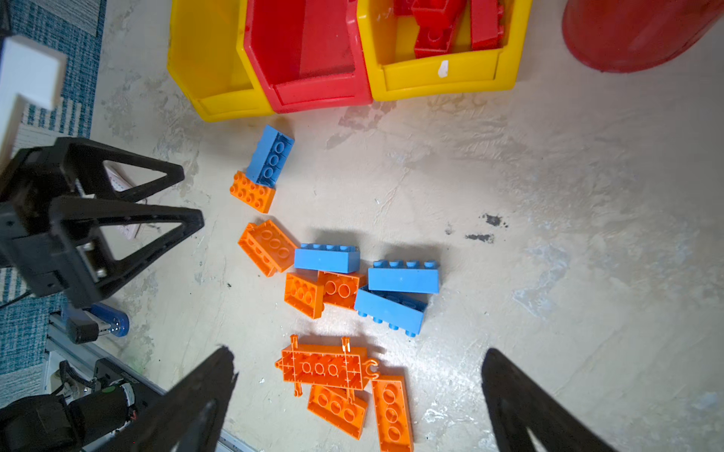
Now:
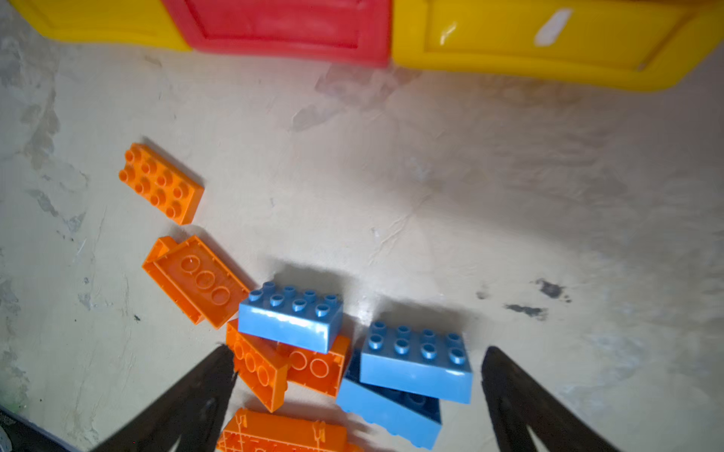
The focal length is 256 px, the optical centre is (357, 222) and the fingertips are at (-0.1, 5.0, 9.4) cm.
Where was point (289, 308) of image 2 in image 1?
[324, 247]
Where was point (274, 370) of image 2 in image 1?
[315, 288]
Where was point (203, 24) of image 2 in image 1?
[281, 98]
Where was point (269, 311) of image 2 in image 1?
[312, 250]
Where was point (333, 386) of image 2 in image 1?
[352, 302]
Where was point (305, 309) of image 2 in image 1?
[334, 247]
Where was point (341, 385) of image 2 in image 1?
[357, 295]
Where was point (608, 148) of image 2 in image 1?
[509, 125]
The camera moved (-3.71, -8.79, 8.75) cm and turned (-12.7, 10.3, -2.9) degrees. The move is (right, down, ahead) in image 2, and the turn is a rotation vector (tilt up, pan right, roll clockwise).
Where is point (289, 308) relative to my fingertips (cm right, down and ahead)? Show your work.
Match in image 1: (324, 247)
Lens distortion: small
Without the rotation = (324, 247) rotated by (12.7, -10.3, 2.9) degrees = (275, 187)
Shift in y = 187 - 308 = -121 px
Pixels from centre = 187 - 222 = -35 px
Depth = (focal length × move down - pixels from centre × move ahead) / shift = (256 × (-8.79) - (-35) × 8.75) / (-121) = (-2250.24 - (-306.25)) / (-121) = -1943.99 / (-121) = 16.1 cm
Right of the camera ≈ -4.2 cm
Down from the camera ≈ 5.0 cm
From the fingertips = (right, down, depth) - fingertips = (-4.2, 5.0, 16.1) - (-0.1, 5.0, 9.4) = (-4.1, 0.0, 6.7) cm
If I closed now, would that point be between the fingertips? no
